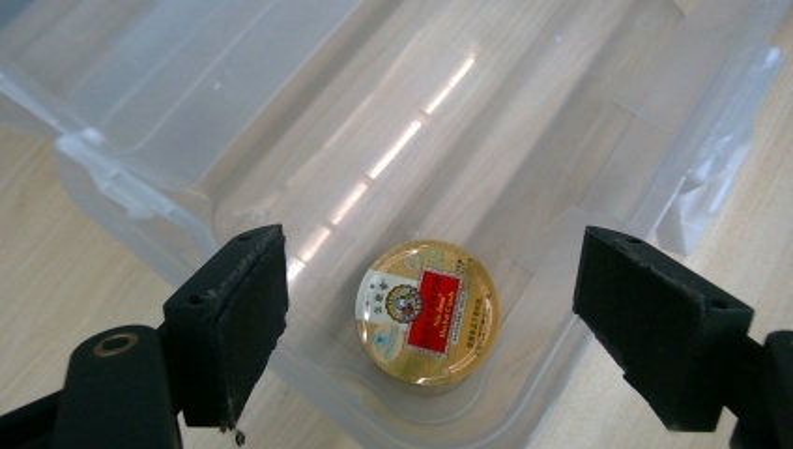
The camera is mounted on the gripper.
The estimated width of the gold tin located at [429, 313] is 69 mm.
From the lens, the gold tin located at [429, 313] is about 196 mm away.
